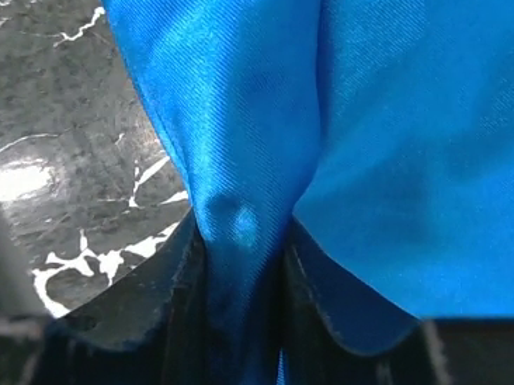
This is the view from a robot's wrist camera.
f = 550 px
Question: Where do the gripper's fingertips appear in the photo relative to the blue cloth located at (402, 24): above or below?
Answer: below

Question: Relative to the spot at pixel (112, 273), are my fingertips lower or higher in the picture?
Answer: higher

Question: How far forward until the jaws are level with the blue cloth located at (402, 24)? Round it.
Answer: 0.02 m

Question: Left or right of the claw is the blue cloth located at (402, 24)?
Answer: right

